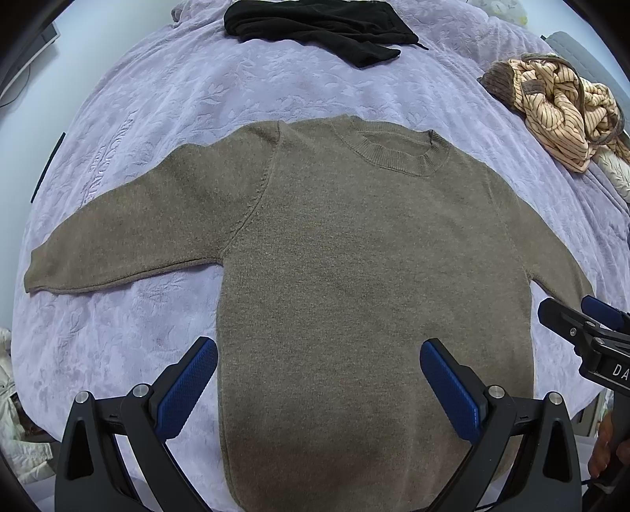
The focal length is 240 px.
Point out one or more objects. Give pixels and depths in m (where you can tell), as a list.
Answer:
- brown knit sweater (354, 256): 0.236 m
- crumpled striped cream garment (558, 106)
- lilac bedspread (196, 91): 0.285 m
- black garment (315, 28)

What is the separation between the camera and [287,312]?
211 mm

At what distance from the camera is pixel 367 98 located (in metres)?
0.313

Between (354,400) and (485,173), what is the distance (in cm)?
36.6

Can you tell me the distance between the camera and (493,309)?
0.771 feet

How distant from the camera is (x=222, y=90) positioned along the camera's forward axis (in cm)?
28.8

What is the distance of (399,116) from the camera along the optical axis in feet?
1.005

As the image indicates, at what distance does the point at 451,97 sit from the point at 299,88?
1.042 ft

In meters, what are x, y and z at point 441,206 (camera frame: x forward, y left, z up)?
(0.268, -0.157, 0.075)

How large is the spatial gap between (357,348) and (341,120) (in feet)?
0.933

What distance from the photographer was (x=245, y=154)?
249 millimetres

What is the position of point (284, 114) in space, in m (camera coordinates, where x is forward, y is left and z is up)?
(0.288, 0.045, 0.214)

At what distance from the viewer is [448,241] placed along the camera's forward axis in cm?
25.5

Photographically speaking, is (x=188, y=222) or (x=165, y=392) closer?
(x=165, y=392)

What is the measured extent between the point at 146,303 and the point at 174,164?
16.1 cm

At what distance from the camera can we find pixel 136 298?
8.42 inches

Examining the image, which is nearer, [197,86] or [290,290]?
[290,290]
